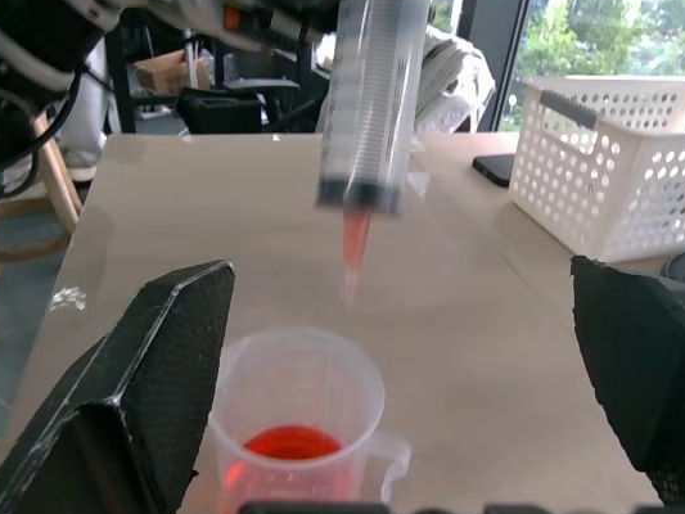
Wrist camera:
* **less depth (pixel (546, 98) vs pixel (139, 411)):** pixel (139, 411)
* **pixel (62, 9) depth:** 10.8 inches
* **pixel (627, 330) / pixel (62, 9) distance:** 12.4 inches
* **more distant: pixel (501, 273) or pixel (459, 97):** pixel (459, 97)
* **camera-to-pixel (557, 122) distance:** 17.3 inches
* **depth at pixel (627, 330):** 3.2 inches
